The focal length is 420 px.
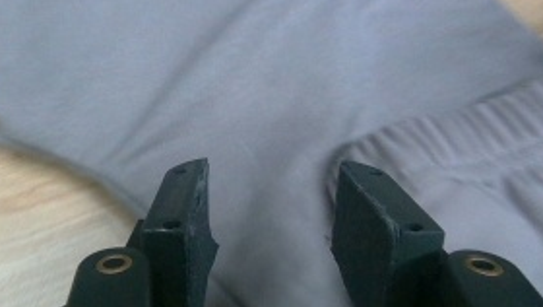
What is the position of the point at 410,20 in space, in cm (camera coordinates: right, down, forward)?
(6.5, -6.2, 20.9)

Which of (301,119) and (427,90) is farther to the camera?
(427,90)

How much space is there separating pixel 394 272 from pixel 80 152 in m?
0.121

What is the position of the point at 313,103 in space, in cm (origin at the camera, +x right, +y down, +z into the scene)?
(1.6, -2.0, 17.2)

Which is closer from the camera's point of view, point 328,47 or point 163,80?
point 163,80

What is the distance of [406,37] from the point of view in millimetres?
203

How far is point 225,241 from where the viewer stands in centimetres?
12.5

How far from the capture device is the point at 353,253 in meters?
0.088

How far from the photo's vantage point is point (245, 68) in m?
0.176

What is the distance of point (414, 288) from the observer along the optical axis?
0.243 feet

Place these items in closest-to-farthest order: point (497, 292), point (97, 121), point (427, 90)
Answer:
point (497, 292), point (97, 121), point (427, 90)

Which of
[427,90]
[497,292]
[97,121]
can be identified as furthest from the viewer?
[427,90]

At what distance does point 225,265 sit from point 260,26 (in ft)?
0.367

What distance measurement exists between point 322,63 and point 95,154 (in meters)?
0.101

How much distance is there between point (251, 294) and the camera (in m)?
0.111

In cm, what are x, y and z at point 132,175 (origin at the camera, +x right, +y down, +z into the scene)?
(-4.8, 0.8, 14.1)

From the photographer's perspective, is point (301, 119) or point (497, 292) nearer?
point (497, 292)

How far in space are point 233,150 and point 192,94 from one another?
3.0 cm

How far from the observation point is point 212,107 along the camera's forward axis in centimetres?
16.3

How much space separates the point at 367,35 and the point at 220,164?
9.8cm

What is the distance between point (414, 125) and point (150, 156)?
0.103 metres

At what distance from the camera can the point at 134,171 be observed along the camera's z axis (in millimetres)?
140

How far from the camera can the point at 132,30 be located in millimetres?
176
